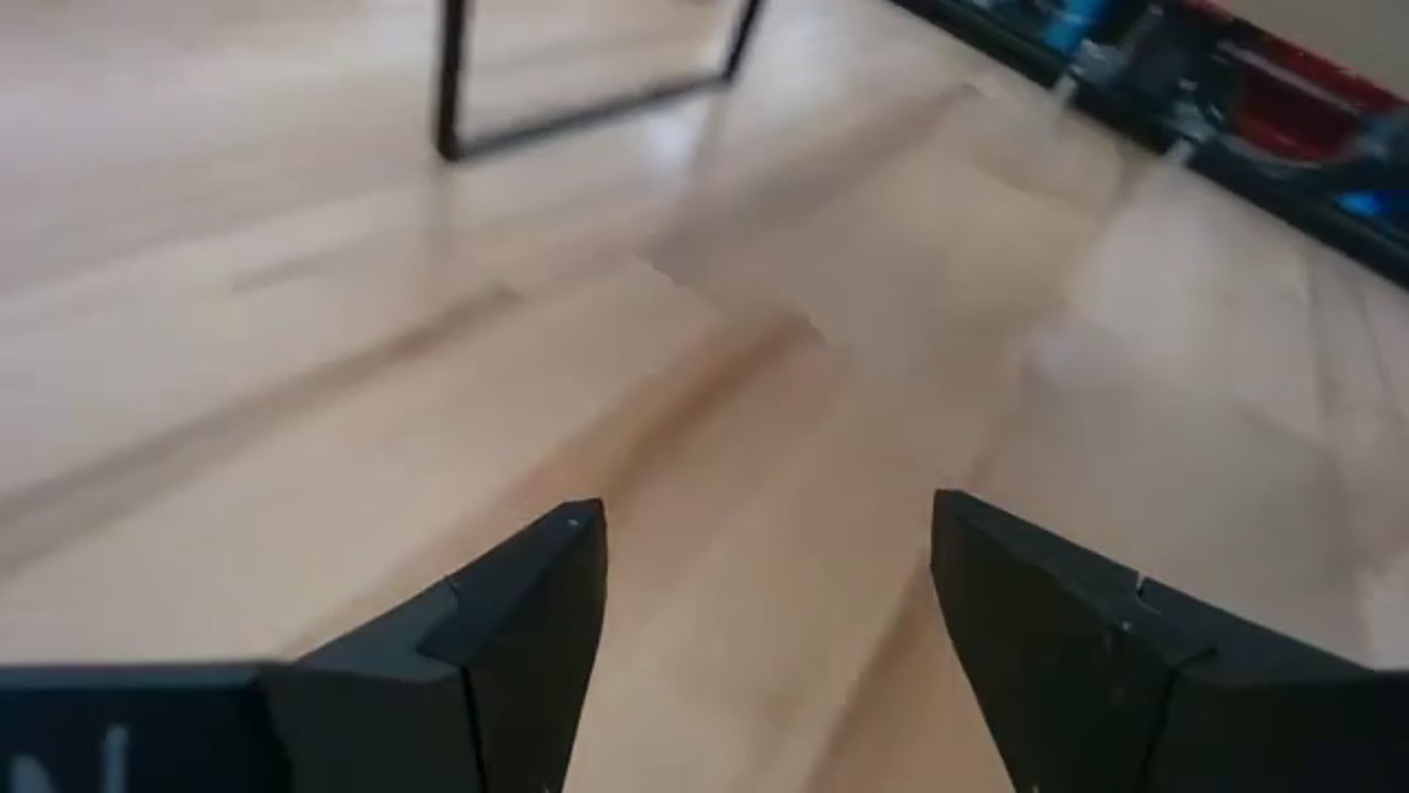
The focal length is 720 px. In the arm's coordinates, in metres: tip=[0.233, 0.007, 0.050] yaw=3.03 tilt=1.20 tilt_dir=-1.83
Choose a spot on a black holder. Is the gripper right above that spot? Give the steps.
Black holder: pixel (456, 150)
Going straight down, the gripper lands at: (650, 700)
Gap right in the image: about -0.091 m
Gap up in the image: about 0.188 m
Image right, in the arm's axes = (cos(yaw), sin(yaw)) = (cos(3.03), sin(3.03)) = (-0.994, 0.111)
Image up, in the arm's axes = (-sin(yaw), cos(yaw)) = (-0.111, -0.994)
Move = gap right * image right + gap up * image up = -0.091 * (-0.994, 0.111) + 0.188 * (-0.111, -0.994) = (0.070, -0.197) m
Goal = tip + move = (0.233, 0.007) + (0.070, -0.197) = (0.303, -0.190) m
Distance to move = sqrt(0.070^2 + (-0.197)^2) = 0.209 m
Lined up (within 0.02 m)? 0.209 >= 0.02, so no
